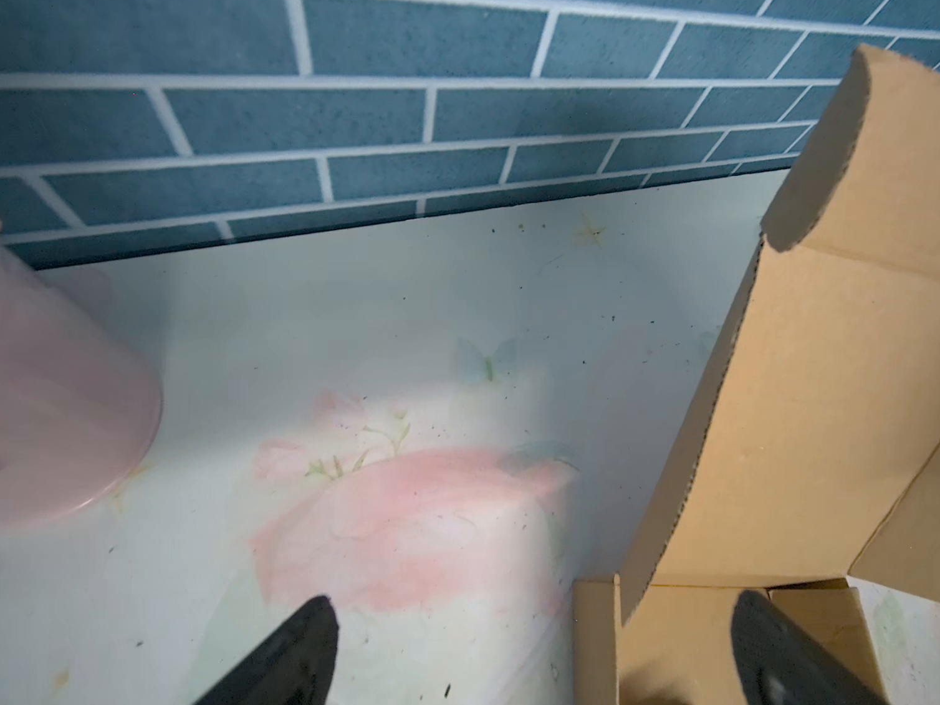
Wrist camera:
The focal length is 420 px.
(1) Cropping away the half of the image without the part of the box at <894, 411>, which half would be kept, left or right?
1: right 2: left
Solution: 1
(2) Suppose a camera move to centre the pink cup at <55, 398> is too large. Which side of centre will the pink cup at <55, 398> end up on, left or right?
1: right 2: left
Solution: 1
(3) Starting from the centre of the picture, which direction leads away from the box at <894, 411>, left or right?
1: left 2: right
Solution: 1
